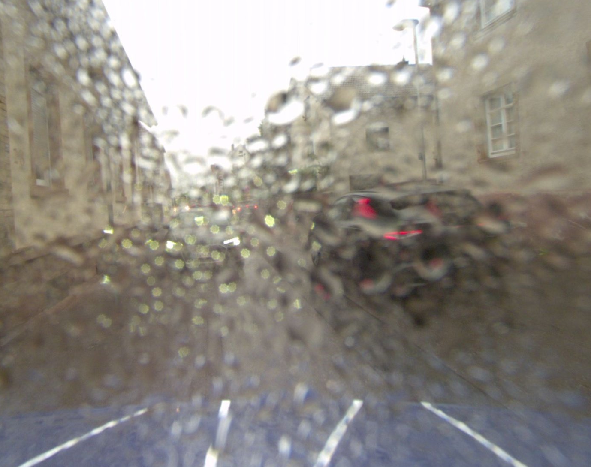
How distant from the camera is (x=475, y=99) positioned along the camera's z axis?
391 inches

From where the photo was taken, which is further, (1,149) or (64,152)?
(64,152)

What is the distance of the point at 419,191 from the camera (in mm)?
12787

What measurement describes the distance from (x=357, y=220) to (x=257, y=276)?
3088mm

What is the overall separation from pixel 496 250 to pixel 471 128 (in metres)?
6.38

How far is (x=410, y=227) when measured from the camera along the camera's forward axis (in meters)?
5.03

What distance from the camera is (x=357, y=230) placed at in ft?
21.1

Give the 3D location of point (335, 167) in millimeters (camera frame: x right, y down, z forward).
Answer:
(1886, -3681, 21861)

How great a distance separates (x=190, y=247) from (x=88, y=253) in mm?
2047

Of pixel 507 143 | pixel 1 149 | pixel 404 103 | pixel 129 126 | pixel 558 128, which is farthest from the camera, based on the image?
pixel 404 103

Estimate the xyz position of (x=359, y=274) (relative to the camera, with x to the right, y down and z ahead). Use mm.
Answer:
(880, 602, 6308)

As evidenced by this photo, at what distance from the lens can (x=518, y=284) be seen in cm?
501

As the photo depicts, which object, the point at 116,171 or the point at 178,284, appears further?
the point at 116,171

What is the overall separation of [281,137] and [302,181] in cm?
607

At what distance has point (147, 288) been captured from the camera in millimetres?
7557

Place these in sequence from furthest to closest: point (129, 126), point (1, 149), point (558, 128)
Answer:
point (129, 126)
point (558, 128)
point (1, 149)

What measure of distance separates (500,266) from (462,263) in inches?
16.0

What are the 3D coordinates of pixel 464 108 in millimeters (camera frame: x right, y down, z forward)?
(4027, -3132, 10412)

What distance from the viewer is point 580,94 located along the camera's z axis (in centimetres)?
747

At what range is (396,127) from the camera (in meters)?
22.6

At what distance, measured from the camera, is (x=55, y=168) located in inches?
227

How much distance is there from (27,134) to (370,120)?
64.4 ft

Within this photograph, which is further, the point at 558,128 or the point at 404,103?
the point at 404,103
